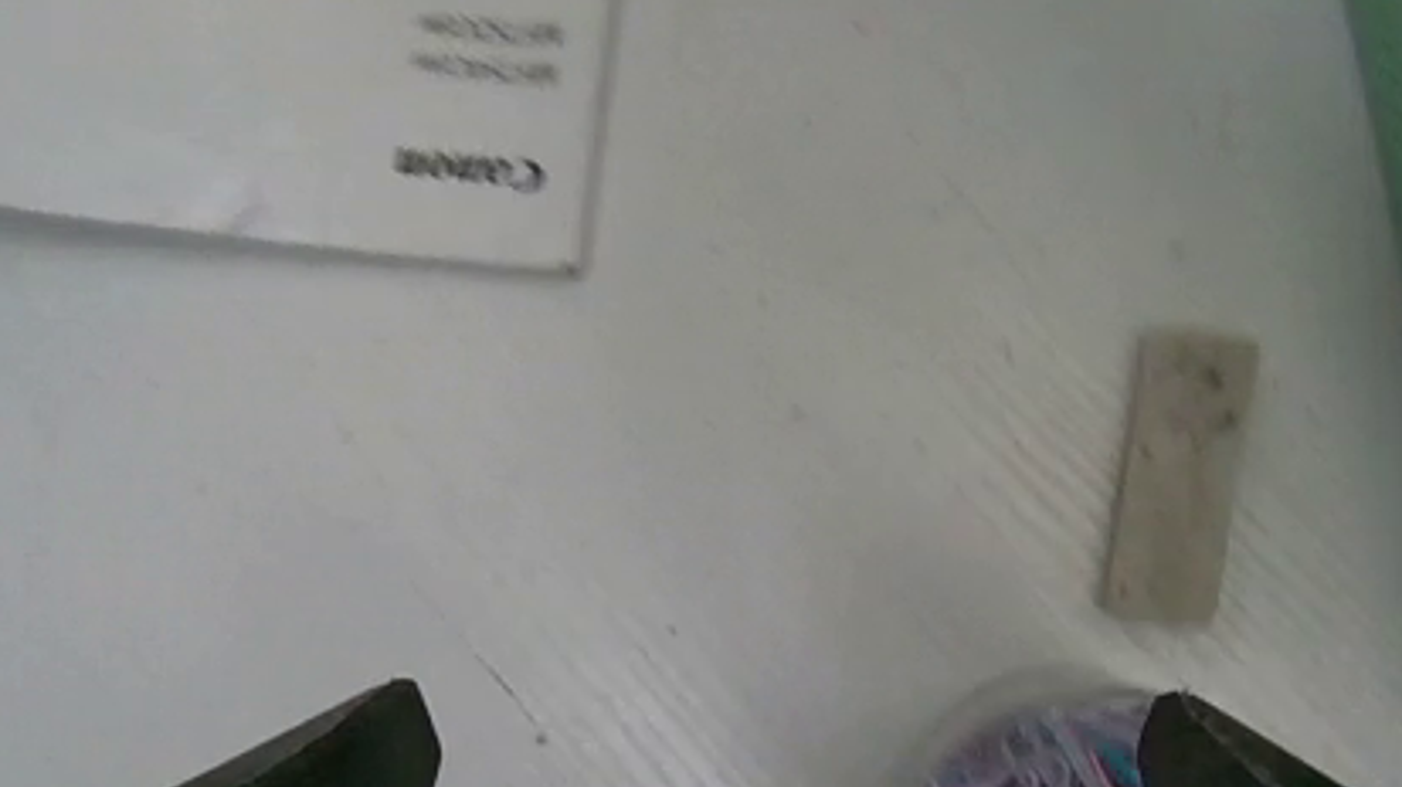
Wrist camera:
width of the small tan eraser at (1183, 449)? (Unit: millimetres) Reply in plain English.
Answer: The real width of the small tan eraser at (1183, 449) is roughly 20 millimetres.
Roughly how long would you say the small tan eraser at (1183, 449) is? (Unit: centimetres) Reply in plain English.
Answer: At full length, the small tan eraser at (1183, 449) measures close to 5.3 centimetres.
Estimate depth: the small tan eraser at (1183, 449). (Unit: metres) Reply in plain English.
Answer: The z-distance from the camera to the small tan eraser at (1183, 449) is 0.241 metres.
